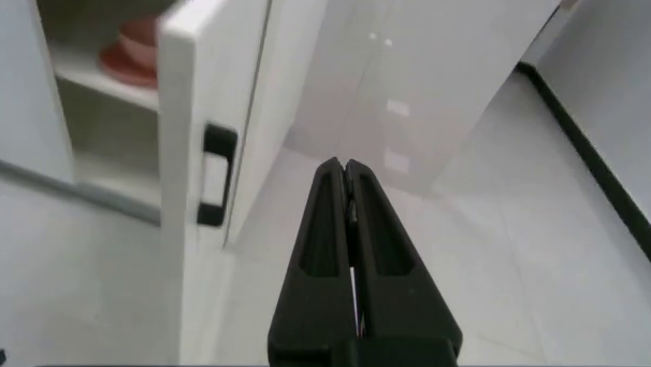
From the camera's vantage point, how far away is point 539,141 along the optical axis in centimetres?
177.7

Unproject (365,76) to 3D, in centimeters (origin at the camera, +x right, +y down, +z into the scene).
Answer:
(13.5, -35.2, 115.4)

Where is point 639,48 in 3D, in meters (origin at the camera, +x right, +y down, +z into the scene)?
(1.494, -0.640, 1.650)

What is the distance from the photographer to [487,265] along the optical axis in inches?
44.82

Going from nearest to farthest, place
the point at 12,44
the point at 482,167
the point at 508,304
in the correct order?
1. the point at 12,44
2. the point at 508,304
3. the point at 482,167

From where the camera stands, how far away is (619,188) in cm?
157.2

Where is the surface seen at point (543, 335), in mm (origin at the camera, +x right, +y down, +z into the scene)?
(632, 440, 1011)

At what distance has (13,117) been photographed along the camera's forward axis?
29.07 inches

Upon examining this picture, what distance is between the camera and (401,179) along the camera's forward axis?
4.578 feet

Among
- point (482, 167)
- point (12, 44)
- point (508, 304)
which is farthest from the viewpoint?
point (482, 167)

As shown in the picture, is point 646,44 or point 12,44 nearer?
point 12,44

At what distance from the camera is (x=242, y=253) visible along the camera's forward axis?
0.925 m

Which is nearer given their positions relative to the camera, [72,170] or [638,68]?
[72,170]

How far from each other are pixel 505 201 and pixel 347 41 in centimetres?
88.1

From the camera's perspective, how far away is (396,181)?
1384 mm

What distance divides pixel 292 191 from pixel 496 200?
0.828 metres

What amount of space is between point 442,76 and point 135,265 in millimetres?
1026

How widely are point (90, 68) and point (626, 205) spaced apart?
2002 millimetres

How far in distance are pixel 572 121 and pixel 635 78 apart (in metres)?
0.354

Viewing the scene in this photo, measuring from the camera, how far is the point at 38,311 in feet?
2.335

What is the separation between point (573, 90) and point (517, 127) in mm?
548

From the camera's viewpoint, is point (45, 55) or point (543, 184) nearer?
point (45, 55)

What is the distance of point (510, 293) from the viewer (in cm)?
108.4
